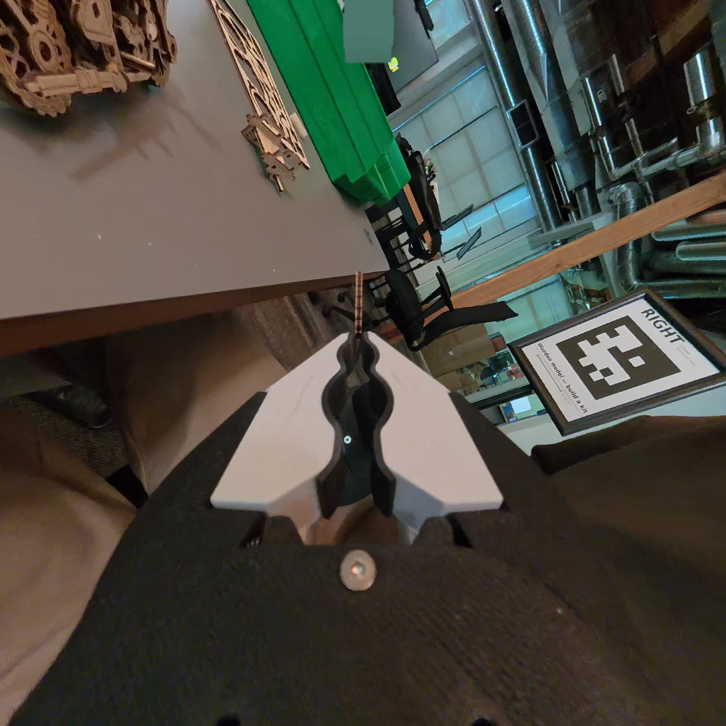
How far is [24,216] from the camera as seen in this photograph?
0.293 ft

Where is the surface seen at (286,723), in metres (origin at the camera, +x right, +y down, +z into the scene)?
(-0.009, 0.043, 0.037)

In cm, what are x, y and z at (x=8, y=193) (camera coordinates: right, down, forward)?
(-10.2, -4.9, 8.8)

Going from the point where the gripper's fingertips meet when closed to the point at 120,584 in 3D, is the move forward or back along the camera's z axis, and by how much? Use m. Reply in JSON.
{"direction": "back", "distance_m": 0.101}

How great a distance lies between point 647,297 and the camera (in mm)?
663

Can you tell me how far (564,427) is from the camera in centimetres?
62.6

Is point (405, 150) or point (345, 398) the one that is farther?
point (405, 150)

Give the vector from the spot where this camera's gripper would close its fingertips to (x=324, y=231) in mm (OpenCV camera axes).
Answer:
(-42, -128, 178)

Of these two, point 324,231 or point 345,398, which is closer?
point 345,398

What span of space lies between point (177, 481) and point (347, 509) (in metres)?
0.219

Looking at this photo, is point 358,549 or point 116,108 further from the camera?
point 116,108

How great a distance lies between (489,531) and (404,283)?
2.038 m

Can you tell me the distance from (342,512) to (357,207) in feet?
1.611

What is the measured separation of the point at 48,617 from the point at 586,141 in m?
5.815

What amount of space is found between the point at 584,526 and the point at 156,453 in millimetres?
344

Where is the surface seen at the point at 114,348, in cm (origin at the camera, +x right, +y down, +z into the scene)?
(-24.2, -1.4, 29.7)

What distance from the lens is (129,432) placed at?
286 millimetres

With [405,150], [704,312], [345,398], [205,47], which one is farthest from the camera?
[704,312]

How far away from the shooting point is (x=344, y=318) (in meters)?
2.354

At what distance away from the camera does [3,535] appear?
14.5 cm

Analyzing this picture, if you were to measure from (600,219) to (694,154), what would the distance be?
1429 mm

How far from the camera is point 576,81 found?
3473 millimetres

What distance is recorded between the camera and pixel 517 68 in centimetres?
491.3

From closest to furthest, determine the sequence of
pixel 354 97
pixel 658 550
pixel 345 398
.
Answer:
pixel 345 398 < pixel 658 550 < pixel 354 97

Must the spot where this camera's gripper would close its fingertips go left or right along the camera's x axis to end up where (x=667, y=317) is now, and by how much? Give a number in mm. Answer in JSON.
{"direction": "right", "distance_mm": 628}

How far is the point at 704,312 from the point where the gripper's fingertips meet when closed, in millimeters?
4448

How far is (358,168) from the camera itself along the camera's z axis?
0.421 m
